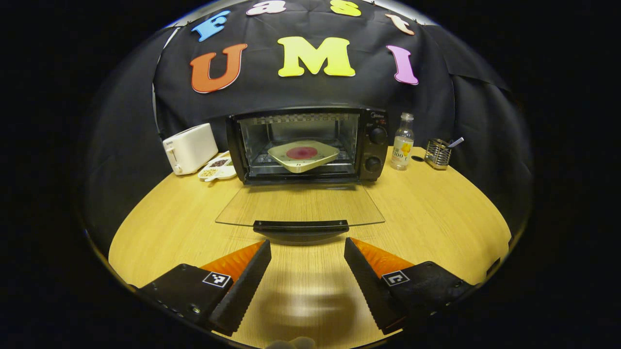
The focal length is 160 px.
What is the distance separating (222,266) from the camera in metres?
0.082

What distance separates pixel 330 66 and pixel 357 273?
0.735 meters

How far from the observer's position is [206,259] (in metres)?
0.175

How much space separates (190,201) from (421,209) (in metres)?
0.531

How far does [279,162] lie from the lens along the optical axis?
0.330 metres

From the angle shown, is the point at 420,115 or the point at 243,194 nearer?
the point at 243,194

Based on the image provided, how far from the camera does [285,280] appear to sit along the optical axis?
0.517ft

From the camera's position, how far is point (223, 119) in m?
0.562

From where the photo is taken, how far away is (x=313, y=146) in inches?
14.94

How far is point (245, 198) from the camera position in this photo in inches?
12.64

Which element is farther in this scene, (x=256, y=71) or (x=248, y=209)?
(x=256, y=71)

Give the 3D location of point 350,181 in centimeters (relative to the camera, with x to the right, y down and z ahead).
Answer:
(9.1, 0.7, 32.8)

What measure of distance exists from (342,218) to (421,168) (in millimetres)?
345

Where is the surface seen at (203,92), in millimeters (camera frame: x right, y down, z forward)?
(-482, -446, 480)

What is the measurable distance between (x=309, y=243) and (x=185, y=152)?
481mm

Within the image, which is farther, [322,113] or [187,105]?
[187,105]

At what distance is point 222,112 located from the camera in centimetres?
54.7
